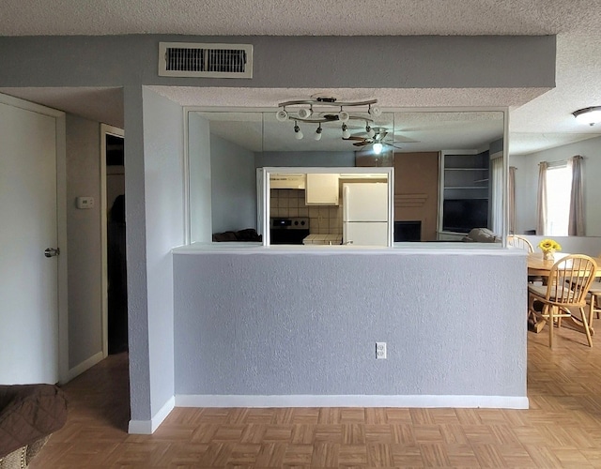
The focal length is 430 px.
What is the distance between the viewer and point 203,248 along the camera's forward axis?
2.82 meters

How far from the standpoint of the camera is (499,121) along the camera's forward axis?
287 centimetres

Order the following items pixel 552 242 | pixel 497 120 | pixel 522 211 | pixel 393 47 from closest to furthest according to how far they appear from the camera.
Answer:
1. pixel 393 47
2. pixel 497 120
3. pixel 552 242
4. pixel 522 211

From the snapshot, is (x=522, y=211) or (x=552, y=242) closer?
(x=552, y=242)

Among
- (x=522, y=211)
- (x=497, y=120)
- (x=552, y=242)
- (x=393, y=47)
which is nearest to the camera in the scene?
(x=393, y=47)

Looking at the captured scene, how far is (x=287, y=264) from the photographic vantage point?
277 cm

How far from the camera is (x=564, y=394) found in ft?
9.80

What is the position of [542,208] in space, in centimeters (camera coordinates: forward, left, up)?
(681, -385, 41)

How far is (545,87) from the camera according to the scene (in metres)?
2.41

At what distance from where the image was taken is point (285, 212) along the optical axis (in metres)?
2.88

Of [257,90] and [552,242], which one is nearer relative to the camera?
[257,90]

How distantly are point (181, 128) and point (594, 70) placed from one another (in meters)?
2.89

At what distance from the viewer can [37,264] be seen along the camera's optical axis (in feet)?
9.57

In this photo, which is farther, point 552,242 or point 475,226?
point 552,242

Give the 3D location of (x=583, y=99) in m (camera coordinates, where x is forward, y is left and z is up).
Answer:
(3.79, -2.51, 1.20)

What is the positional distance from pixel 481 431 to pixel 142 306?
210 centimetres

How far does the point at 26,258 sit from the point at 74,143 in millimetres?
956

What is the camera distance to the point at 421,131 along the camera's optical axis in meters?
2.96

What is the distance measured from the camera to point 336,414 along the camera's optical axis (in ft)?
8.89

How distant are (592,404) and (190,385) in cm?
266

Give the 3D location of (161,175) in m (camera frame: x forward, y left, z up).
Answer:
(2.60, 0.85, 0.36)

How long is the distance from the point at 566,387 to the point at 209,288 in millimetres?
2649

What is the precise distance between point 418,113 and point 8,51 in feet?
8.15
